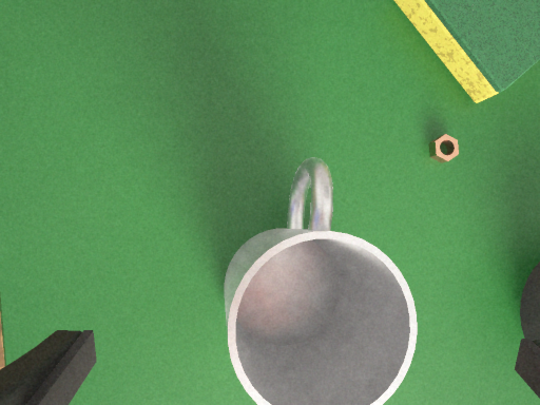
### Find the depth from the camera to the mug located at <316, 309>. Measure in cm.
Depth: 25.2 centimetres.

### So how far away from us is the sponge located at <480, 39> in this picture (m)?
Close to 0.249 metres.

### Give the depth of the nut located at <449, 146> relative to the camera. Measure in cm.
That's 26.9 centimetres.

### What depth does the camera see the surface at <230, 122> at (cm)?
That's 25.5 centimetres.

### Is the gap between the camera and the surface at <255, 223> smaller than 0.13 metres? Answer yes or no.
No

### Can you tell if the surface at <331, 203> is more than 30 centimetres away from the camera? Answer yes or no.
No

